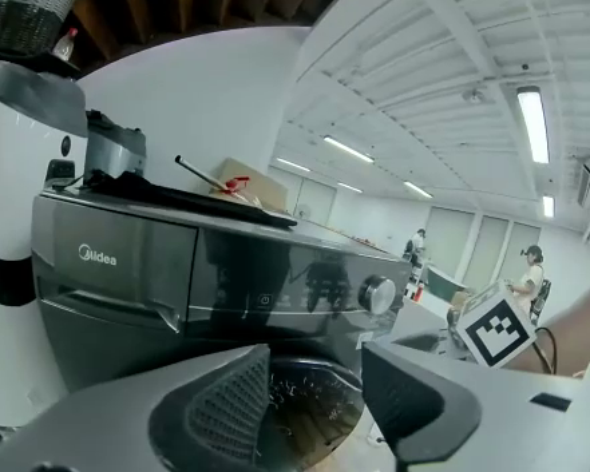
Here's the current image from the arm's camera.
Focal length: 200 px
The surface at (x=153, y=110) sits 116.8 cm from the camera.
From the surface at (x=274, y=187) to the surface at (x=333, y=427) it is 158.6 cm.
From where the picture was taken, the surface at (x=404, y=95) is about 197.6 cm away.
